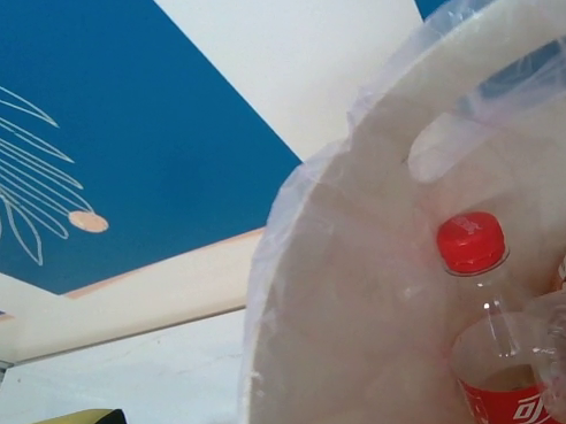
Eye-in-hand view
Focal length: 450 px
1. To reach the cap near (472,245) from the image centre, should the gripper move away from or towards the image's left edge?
away from
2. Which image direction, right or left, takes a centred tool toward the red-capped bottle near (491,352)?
right
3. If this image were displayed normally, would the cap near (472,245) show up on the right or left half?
right
